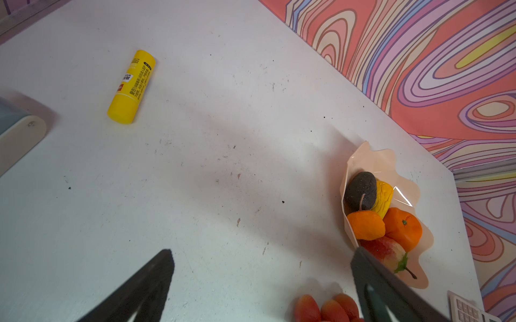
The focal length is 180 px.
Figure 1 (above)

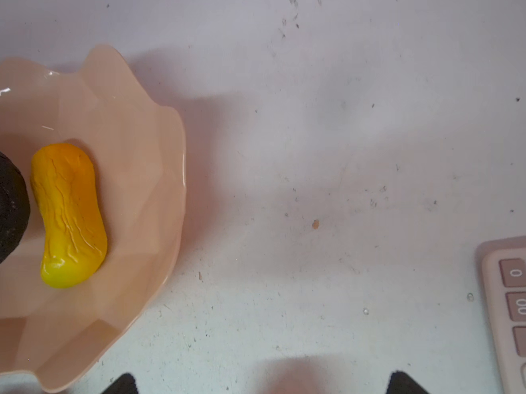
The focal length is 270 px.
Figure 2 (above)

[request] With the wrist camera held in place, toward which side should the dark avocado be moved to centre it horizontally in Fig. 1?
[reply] Left
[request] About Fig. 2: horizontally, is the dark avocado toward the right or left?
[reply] Left
